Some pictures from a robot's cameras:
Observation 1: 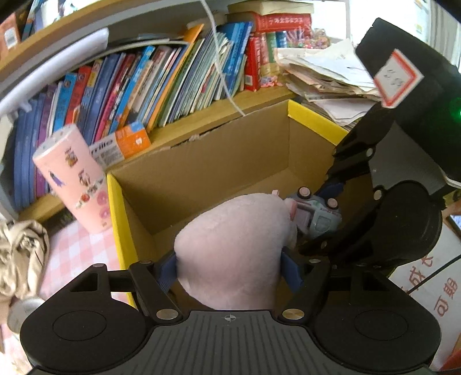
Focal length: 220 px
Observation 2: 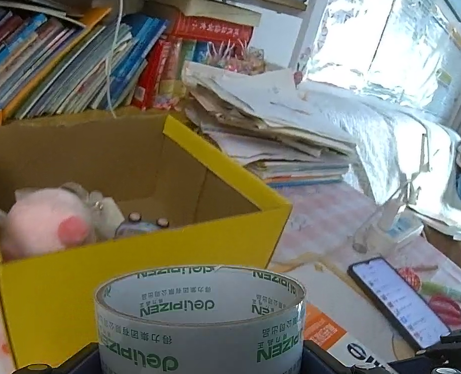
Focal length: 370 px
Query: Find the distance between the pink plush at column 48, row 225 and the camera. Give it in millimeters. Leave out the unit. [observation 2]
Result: 245
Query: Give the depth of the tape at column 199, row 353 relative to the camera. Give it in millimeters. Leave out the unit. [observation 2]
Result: 91
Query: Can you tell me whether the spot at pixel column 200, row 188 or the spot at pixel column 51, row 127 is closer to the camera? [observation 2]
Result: spot at pixel column 51, row 127
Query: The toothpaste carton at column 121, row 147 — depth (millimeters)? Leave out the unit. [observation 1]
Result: 352
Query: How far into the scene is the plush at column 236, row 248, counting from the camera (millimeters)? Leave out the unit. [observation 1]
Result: 119
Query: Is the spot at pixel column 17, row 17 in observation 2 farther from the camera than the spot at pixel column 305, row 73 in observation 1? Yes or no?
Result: Yes.
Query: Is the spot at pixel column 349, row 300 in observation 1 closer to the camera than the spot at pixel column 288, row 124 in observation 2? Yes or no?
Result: Yes.
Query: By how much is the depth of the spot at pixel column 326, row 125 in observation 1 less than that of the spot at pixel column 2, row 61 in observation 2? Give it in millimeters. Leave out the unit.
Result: 260
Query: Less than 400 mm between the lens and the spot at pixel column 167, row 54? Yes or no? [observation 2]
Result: No.
